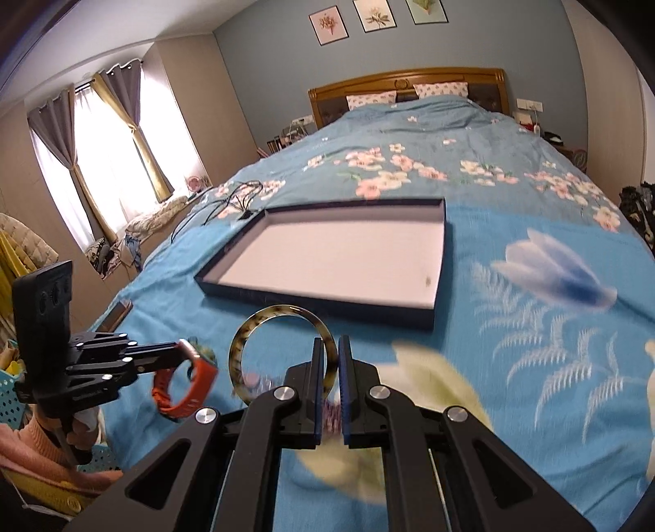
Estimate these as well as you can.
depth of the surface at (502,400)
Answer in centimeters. 12.9 centimeters
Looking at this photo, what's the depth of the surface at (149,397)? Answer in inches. 8.2 inches
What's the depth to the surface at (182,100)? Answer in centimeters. 169.2 centimeters
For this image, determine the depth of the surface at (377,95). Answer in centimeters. 163.0 centimeters
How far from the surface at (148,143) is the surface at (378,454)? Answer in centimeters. 291.7 centimeters
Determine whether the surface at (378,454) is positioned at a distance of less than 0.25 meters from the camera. yes
